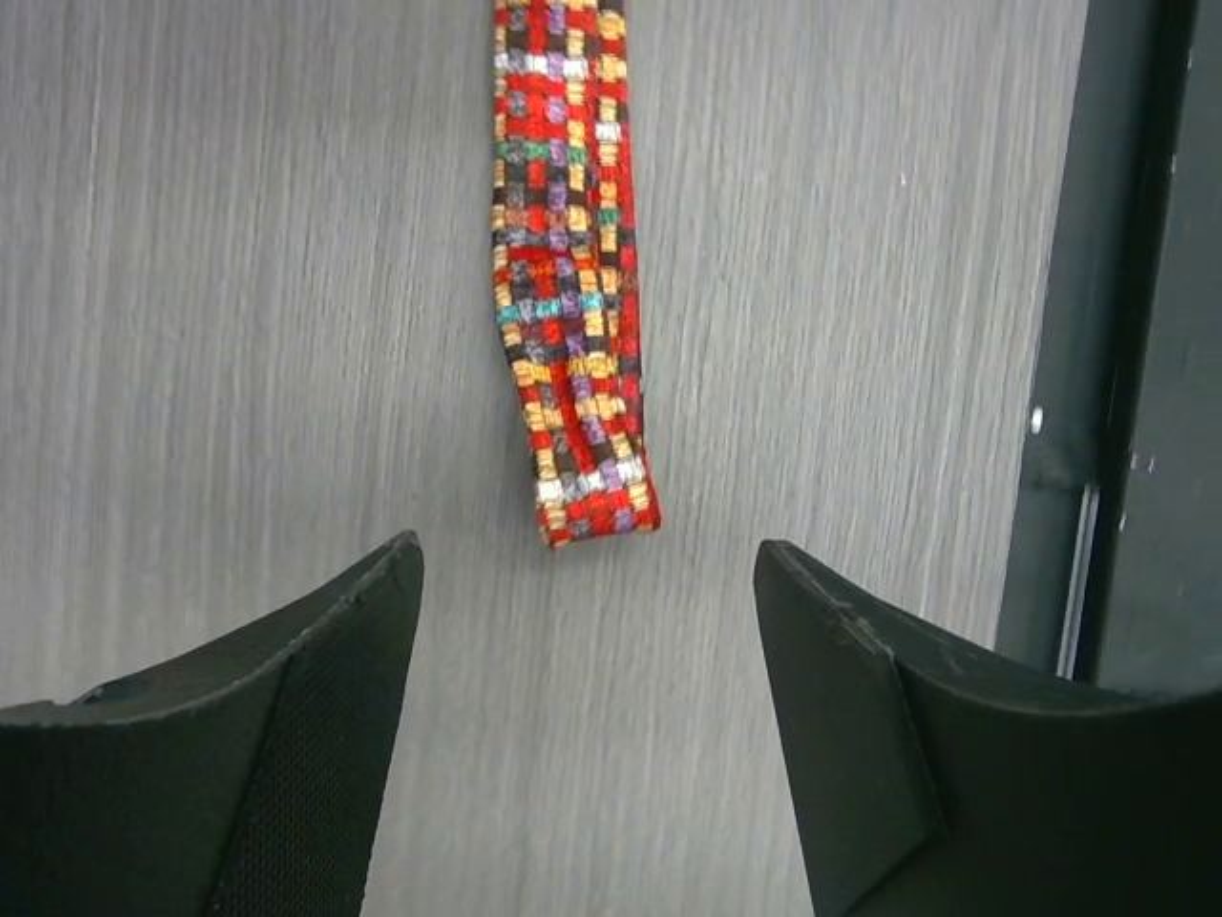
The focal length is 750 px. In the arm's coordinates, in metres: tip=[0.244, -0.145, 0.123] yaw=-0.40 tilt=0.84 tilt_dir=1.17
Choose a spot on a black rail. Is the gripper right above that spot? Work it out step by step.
Black rail: pixel (1127, 383)
Spot straight below the gripper: (597, 517)
Error right in the picture: about 0.191 m
Error up in the picture: about 0.043 m
Picture right, in the arm's axes = (cos(yaw), sin(yaw)) = (cos(-0.40), sin(-0.40)) = (0.921, -0.389)
Picture up, in the arm's axes = (-sin(yaw), cos(yaw)) = (0.389, 0.921)
Move = error right * picture right + error up * picture up = 0.191 * (0.921, -0.389) + 0.043 * (0.389, 0.921) = (0.193, -0.035) m
Target = tip + move = (0.244, -0.145) + (0.193, -0.035) = (0.437, -0.180) m
Distance to move = sqrt(0.193^2 + (-0.035)^2) = 0.196 m
Lined up (within 0.02 m)? 0.196 >= 0.02, so no
